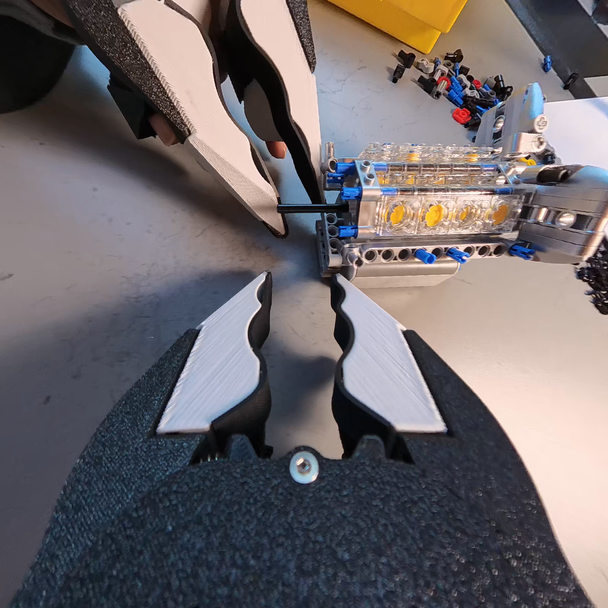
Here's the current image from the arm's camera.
Q1. What depth would a depth sensor at the camera report for pixel 326,206 (centimeters)? Just the number.
A1. 13

Q2. Is the distance from the camera to pixel 199,260 greater than the distance to pixel 143,108? (yes/no)
A2. Yes

Q3. I need the actual distance from pixel 442,253 to pixel 326,206, not the on-screen one. I need it in centimeters. Just the number.
A3. 6

Q4. Is pixel 49,237 out past 30 centimetres from the camera? (yes/no)
A4. No

Q5. Not the pixel distance, the real one: how far is pixel 49,237 from pixel 143,108 (centimeters)? Just the number.
A5. 10

